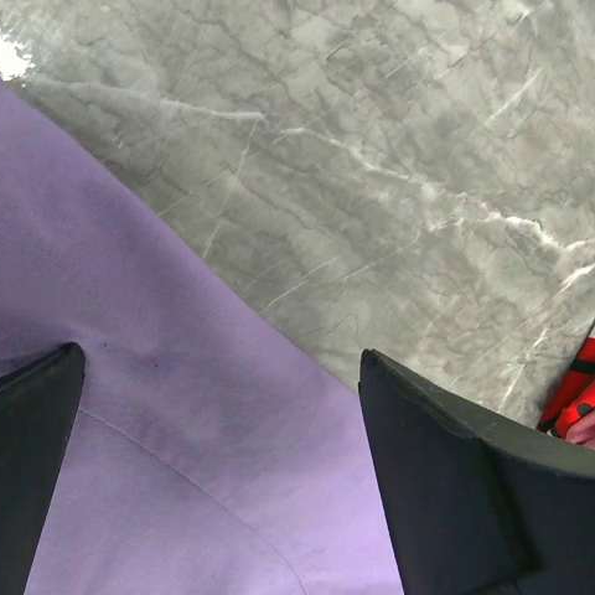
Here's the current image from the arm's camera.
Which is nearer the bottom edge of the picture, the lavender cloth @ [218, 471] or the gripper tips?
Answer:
the lavender cloth @ [218, 471]
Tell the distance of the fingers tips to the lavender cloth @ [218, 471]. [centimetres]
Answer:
6.4 centimetres
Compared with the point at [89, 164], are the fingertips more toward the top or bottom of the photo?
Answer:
bottom
